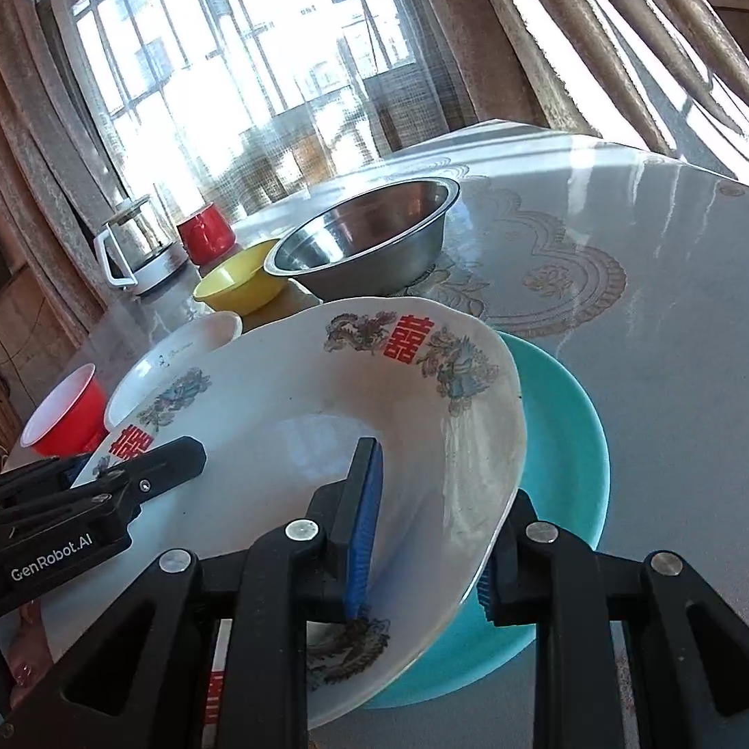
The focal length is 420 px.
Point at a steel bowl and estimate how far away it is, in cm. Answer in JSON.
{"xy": [355, 257], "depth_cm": 27.2}
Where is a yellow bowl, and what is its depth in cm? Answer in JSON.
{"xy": [241, 288], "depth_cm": 36.1}
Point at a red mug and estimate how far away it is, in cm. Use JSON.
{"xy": [207, 235], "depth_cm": 61.1}
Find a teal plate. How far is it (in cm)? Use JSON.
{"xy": [567, 473], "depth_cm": 15.0}
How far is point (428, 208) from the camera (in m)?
0.34
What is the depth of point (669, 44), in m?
0.75
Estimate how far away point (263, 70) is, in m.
0.93
